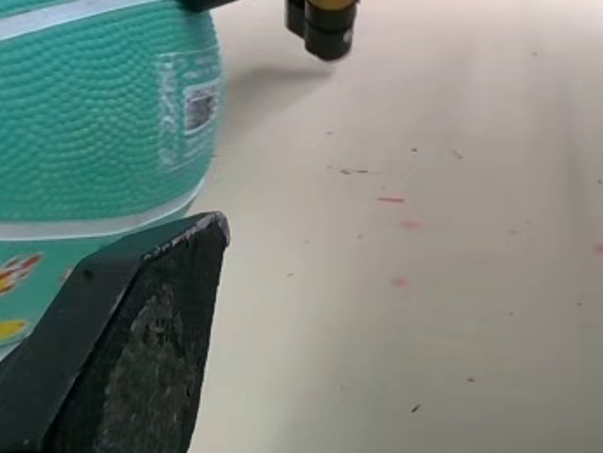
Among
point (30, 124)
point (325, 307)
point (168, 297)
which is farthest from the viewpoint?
point (325, 307)

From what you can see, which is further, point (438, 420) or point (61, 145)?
point (438, 420)

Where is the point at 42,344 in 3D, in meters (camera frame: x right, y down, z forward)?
(-0.024, 0.011, 0.068)

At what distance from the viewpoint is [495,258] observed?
0.272m

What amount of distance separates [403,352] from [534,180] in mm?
125

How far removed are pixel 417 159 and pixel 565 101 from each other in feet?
0.352

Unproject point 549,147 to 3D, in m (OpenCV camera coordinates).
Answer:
(0.128, -0.041, 0.336)

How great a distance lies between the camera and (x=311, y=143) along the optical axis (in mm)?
352

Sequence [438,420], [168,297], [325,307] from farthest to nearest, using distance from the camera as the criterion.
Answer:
1. [325,307]
2. [438,420]
3. [168,297]

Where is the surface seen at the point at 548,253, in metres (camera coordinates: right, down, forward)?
(0.101, 0.011, 0.271)

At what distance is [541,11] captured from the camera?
0.485 meters

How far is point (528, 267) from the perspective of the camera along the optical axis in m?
0.266

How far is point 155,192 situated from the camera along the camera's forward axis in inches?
8.06

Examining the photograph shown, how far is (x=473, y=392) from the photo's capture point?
0.221 meters

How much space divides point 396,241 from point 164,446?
0.215 meters

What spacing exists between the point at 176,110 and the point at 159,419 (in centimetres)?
13.9

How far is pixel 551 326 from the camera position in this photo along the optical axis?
240 mm

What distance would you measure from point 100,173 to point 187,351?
0.110 metres

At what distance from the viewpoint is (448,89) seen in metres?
0.391

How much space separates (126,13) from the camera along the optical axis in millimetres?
184

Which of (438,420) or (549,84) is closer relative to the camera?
(438,420)

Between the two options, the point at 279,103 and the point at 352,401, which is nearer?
the point at 352,401
